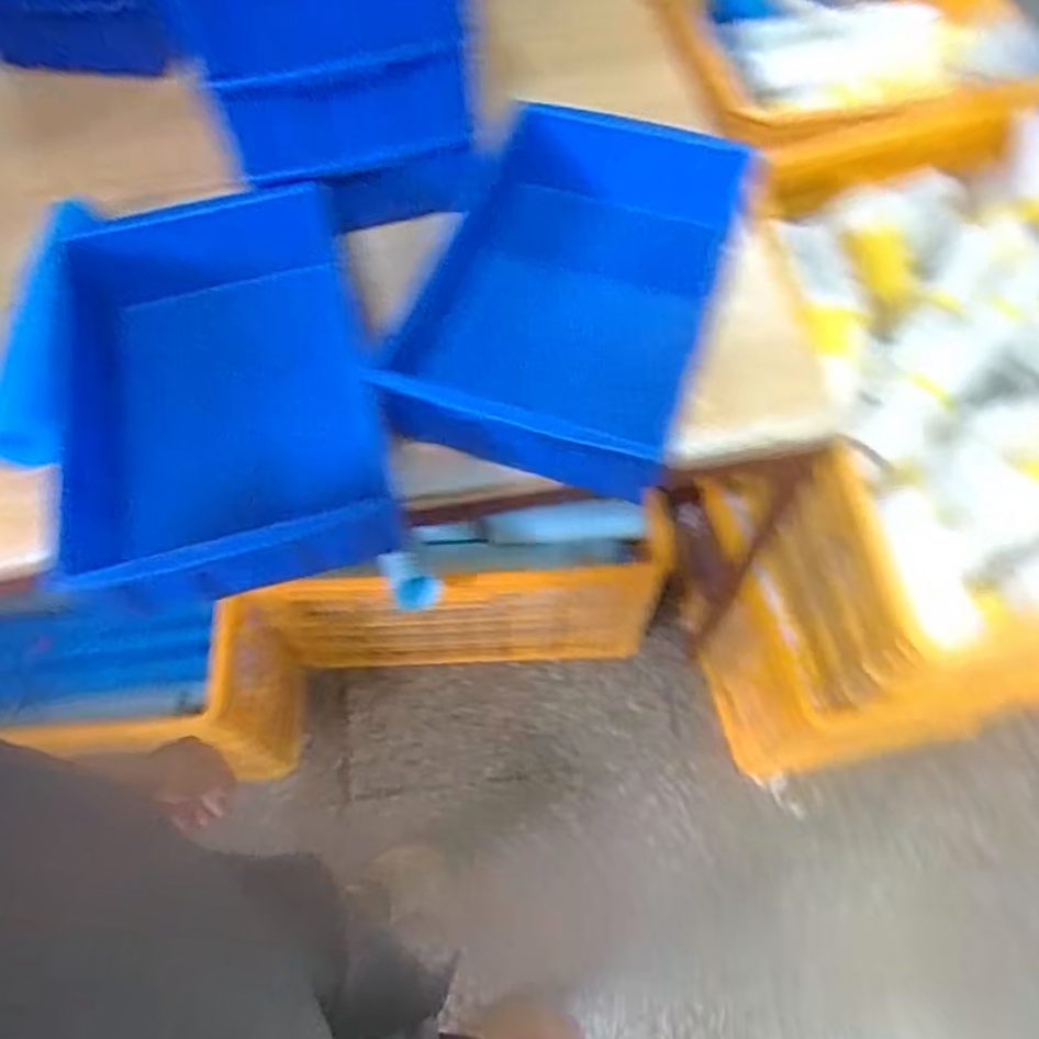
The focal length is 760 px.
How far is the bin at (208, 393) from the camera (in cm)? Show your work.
Edge pixels: (227, 197), (227, 596)
Physical size ~ 40.7 cm
Size in pixels = 596 - 197 = 399 px
Distance from the camera = focal length * physical size / size in pixels = 760 * 40.7 / 399 = 77.5 cm
